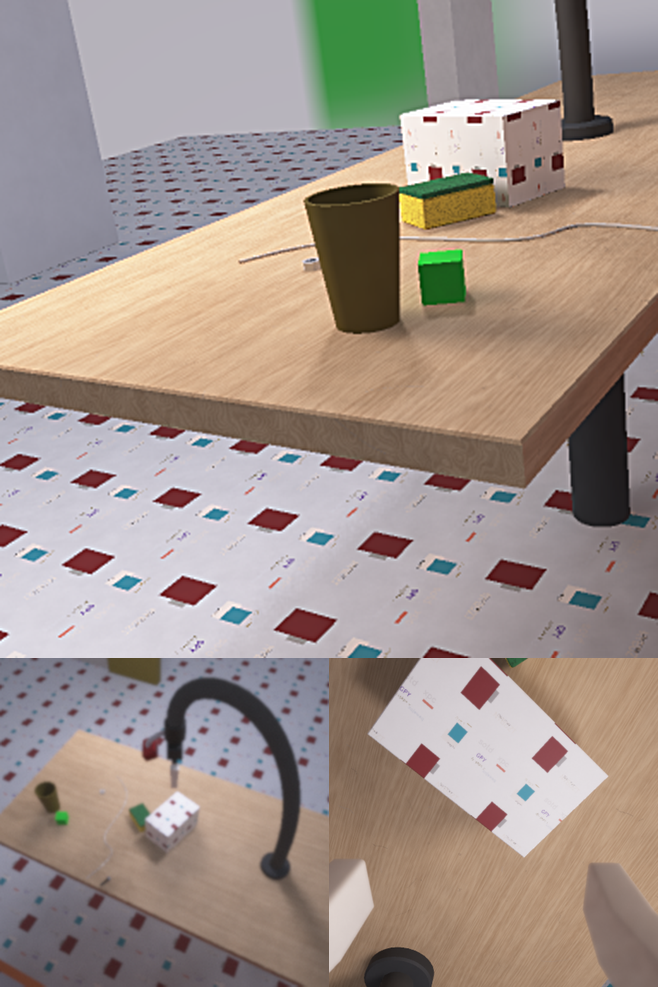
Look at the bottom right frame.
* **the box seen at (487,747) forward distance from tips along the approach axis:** 16.8 cm
